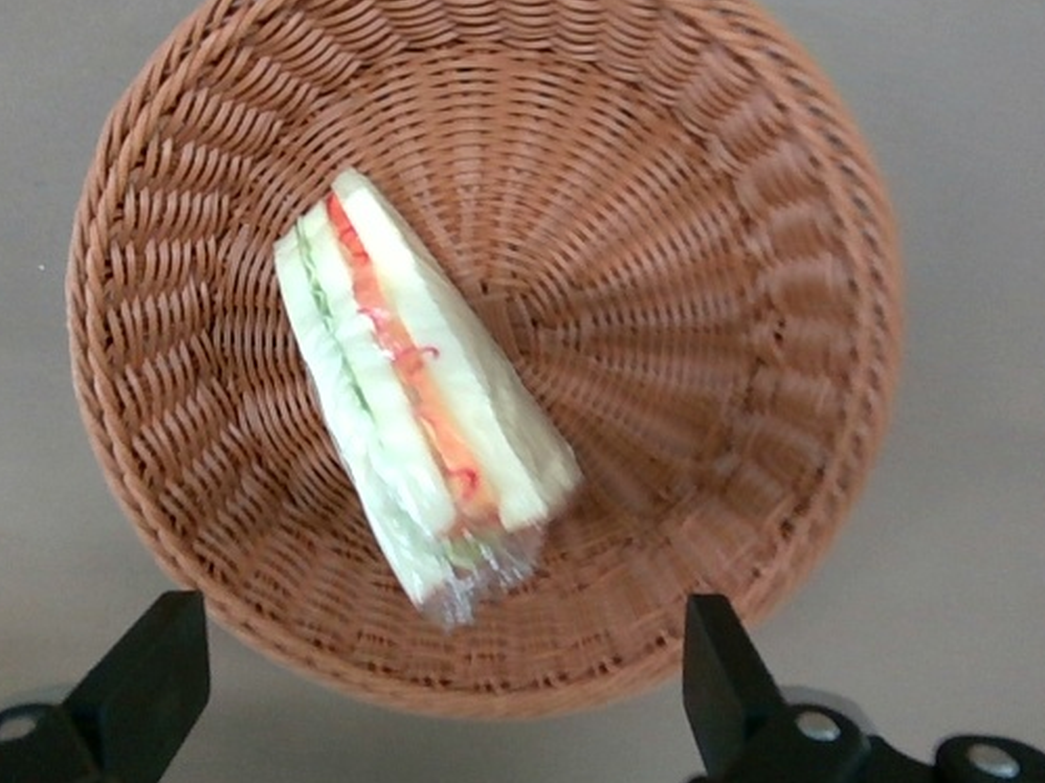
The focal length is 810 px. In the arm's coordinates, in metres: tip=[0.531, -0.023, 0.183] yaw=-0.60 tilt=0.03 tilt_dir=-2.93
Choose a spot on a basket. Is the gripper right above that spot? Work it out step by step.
Basket: at (675, 252)
Where the gripper would land: (472, 490)
Gap right in the image ≈ 0.073 m
Gap up in the image ≈ 0.057 m
Image right, in the arm's axes = (cos(yaw), sin(yaw)) = (cos(-0.60), sin(-0.60)) = (0.825, -0.565)
Image up, in the arm's axes = (-sin(yaw), cos(yaw)) = (0.565, 0.825)
Move = gap right × image right + gap up × image up = 0.073 × (0.825, -0.565) + 0.057 × (0.565, 0.825) = (0.092, 0.006) m
New position = tip + move = (0.531, -0.023) + (0.092, 0.006) = (0.623, -0.017) m
Length of the move = √(0.092² + 0.006²) = 0.092 m
Lined up (within 0.02 m)? 0.092 ≥ 0.02, so no
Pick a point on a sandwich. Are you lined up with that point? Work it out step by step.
Sandwich: at (426, 409)
Where the gripper would land: (472, 490)
Gap right in the image ≈ -0.015 m
Gap up in the image ≈ 0.018 m
Image right, in the arm's axes = (cos(yaw), sin(yaw)) = (cos(-0.60), sin(-0.60)) = (0.825, -0.565)
Image up, in the arm's axes = (-sin(yaw), cos(yaw)) = (0.565, 0.825)
Move = gap right × image right + gap up × image up = -0.015 × (0.825, -0.565) + 0.018 × (0.565, 0.825) = (-0.002, 0.023) m
New position = tip + move = (0.531, -0.023) + (-0.002, 0.023) = (0.529, 0.000) m
Length of the move = √((-0.002)² + 0.023²) = 0.023 m
Lined up (within 0.02 m)? 0.023 ≥ 0.02, so no
